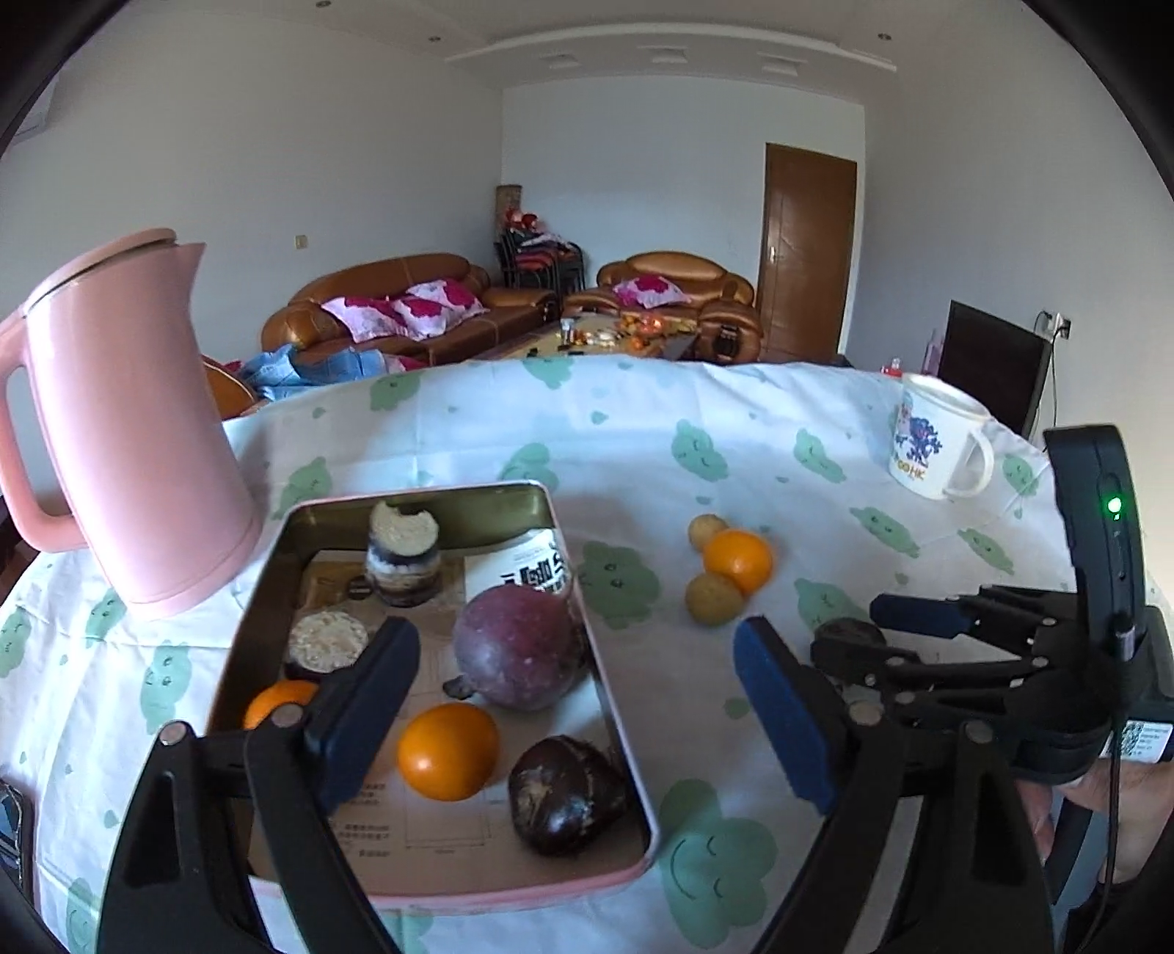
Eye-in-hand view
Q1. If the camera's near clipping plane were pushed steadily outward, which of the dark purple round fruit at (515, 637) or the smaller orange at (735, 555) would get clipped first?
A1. the dark purple round fruit

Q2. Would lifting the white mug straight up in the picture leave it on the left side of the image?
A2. no

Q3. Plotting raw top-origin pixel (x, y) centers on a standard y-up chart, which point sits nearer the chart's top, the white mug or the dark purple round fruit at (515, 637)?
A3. the dark purple round fruit

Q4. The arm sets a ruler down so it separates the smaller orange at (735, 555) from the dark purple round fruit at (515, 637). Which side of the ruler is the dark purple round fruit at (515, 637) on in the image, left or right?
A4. left

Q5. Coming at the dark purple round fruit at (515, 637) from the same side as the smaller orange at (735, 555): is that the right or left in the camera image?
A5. right

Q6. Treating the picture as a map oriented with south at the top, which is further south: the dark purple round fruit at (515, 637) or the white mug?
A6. the white mug

